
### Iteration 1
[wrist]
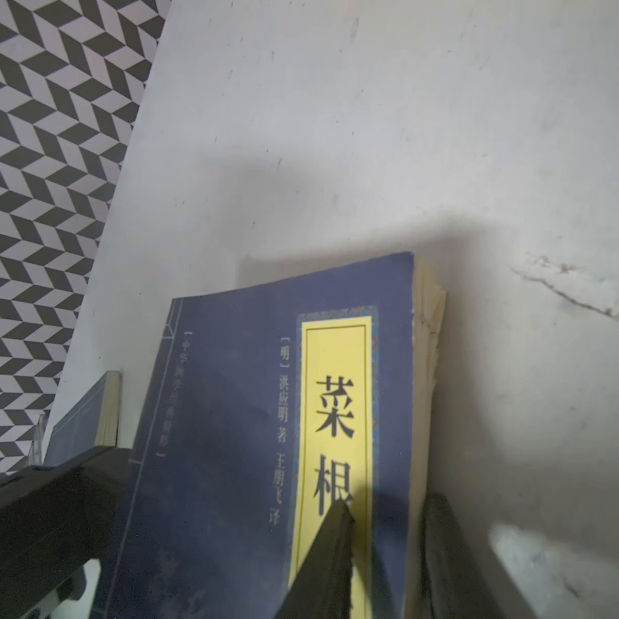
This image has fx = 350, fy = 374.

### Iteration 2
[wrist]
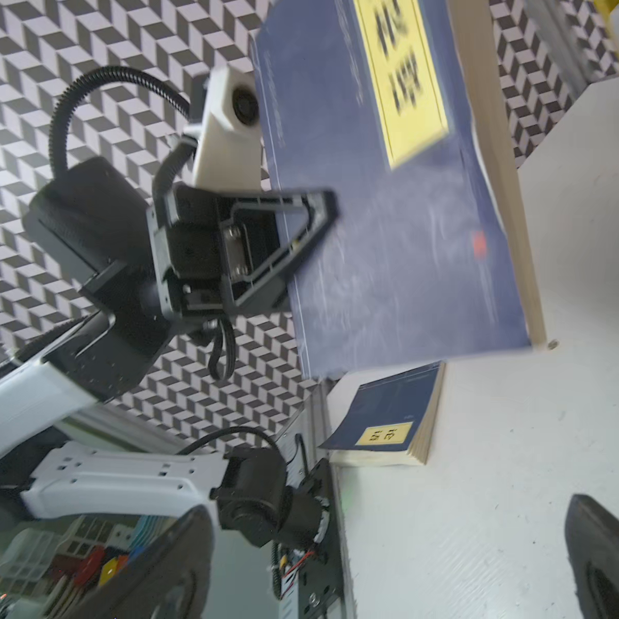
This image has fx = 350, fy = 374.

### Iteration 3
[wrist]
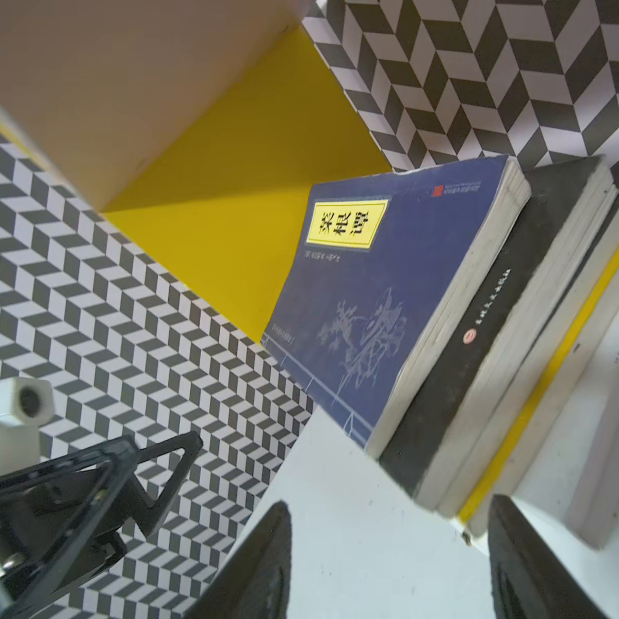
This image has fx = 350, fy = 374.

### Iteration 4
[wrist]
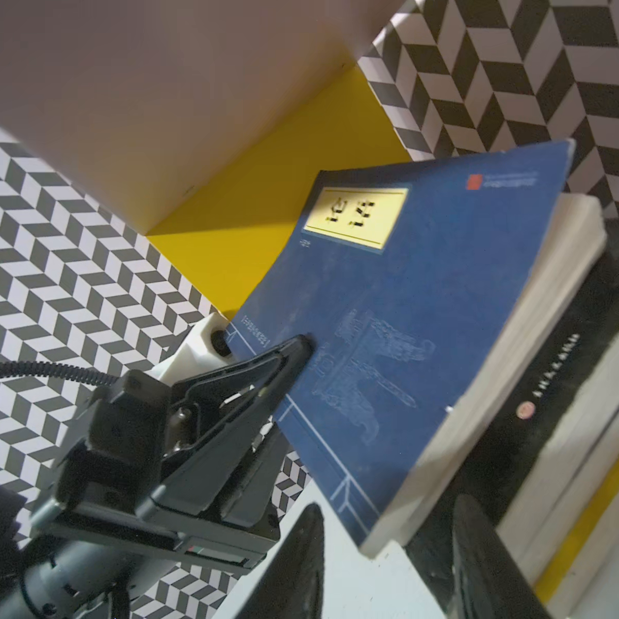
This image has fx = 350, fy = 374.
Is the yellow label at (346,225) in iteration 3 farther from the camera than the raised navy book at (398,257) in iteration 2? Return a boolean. true
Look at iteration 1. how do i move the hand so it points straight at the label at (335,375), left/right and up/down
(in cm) left by 0.5 centimeters, up by 2.5 centimeters
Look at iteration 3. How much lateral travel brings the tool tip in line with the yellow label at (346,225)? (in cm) left by 0.3 centimeters
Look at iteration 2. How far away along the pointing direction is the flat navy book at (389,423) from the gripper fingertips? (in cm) 26.6 centimeters
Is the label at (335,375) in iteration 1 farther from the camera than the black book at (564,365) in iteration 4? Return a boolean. false
